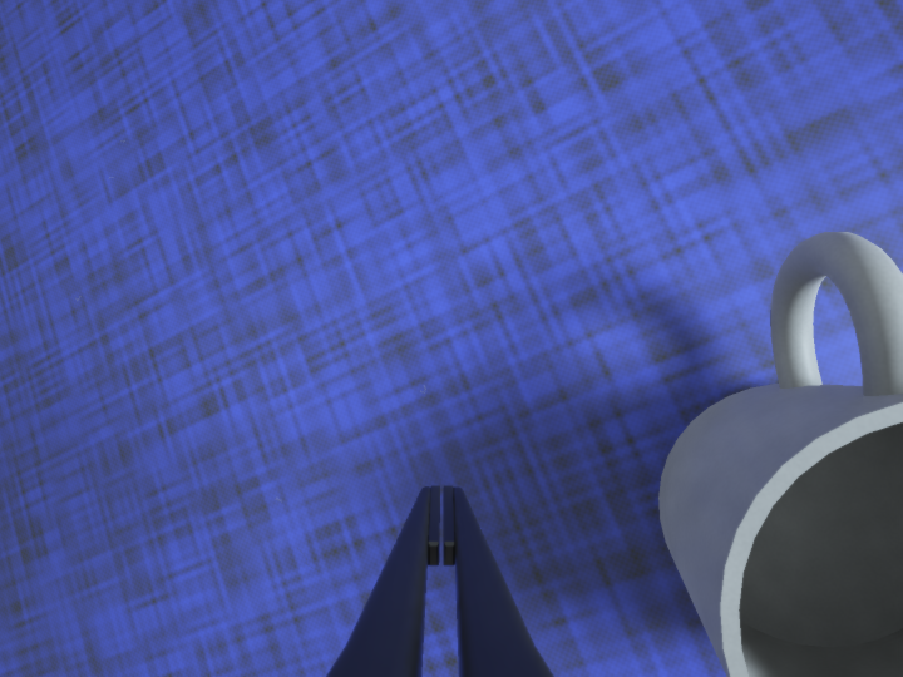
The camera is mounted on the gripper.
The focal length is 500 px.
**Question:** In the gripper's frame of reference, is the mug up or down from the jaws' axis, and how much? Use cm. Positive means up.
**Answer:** -2.1

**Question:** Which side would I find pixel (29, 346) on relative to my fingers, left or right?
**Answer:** left

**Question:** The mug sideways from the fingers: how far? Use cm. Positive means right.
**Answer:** +11.6

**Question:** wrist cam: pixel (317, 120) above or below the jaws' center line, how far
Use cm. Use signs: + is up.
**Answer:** +11.3

